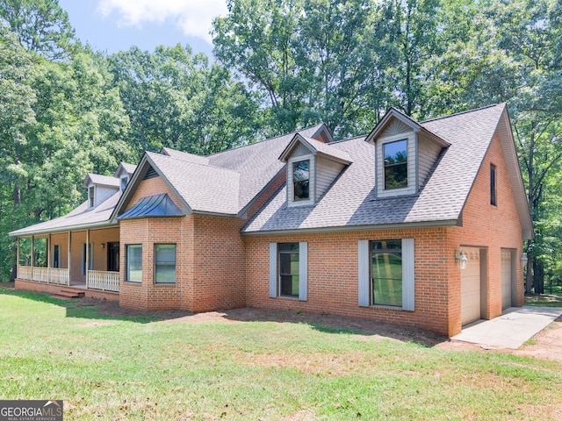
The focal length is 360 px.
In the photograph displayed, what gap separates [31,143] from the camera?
2633cm

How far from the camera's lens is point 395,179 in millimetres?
10797

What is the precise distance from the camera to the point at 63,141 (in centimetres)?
2538

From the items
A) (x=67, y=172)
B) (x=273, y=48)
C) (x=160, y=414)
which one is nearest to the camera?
(x=160, y=414)

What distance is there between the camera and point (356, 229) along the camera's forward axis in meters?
10.5

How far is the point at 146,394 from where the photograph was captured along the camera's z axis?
5043mm

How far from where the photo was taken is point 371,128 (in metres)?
30.3

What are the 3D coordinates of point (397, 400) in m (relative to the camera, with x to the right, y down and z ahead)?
(1.59, 2.60, 4.96)

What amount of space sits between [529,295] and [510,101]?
39.1 ft

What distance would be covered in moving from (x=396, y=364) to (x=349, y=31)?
28.1 m

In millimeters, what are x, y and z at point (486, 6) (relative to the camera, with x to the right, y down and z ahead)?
(13604, -13488, 23938)

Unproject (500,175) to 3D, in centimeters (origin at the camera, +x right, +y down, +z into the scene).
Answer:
(781, -124, 1292)

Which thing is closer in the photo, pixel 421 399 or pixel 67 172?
pixel 421 399

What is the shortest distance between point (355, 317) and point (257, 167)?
859 cm

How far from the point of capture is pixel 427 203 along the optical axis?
9625mm

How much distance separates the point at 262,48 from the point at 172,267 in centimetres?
2474

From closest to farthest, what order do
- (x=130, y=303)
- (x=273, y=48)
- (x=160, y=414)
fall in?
1. (x=160, y=414)
2. (x=130, y=303)
3. (x=273, y=48)

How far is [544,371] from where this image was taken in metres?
6.25

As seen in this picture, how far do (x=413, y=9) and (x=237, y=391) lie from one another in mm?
31408

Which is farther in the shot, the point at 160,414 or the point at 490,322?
the point at 490,322

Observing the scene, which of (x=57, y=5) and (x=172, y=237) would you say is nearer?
(x=172, y=237)

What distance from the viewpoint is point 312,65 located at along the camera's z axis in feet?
101

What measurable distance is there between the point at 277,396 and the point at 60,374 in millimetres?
3493
